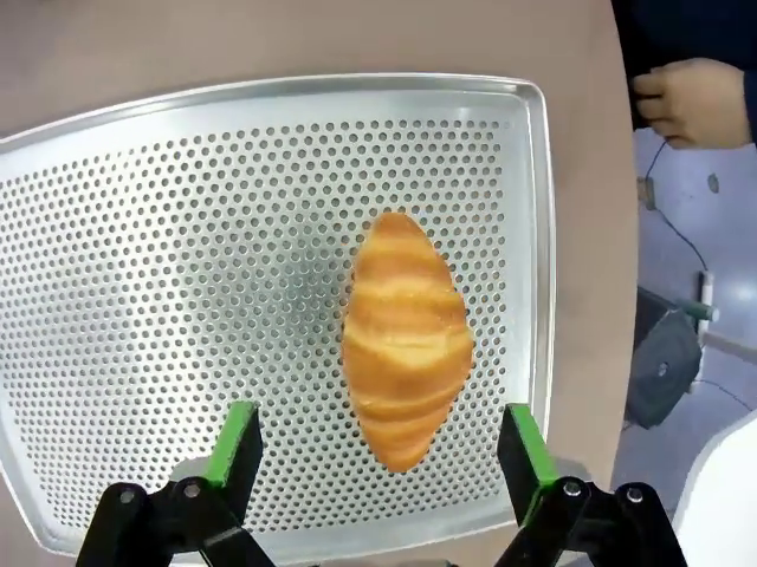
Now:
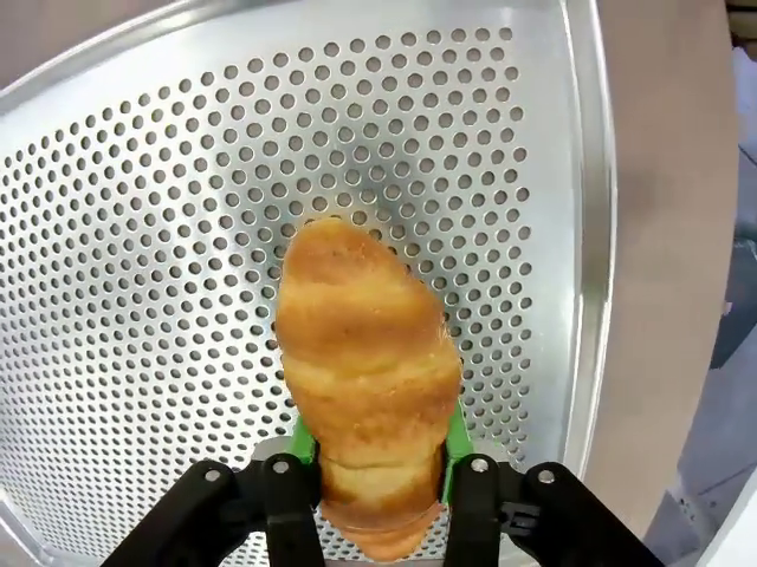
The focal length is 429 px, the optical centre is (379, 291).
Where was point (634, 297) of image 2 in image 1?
[571, 288]
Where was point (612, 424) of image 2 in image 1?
[564, 386]
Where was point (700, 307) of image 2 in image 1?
[618, 301]
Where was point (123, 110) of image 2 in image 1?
[270, 133]
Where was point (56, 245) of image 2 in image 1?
[191, 215]
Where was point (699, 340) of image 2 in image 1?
[621, 326]
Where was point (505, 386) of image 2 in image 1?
[490, 344]
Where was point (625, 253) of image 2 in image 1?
[563, 258]
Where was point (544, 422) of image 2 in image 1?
[517, 377]
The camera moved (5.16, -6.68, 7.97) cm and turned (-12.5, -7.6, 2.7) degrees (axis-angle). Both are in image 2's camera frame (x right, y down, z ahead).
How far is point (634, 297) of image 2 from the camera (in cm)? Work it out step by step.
Match in image 1: (571, 288)
Lens distortion: too large to triangulate
Estimated depth: about 15.9 cm
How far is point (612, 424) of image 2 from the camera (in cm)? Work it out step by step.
Match in image 1: (564, 386)
Lens distortion: too large to triangulate
Estimated depth: about 18.7 cm
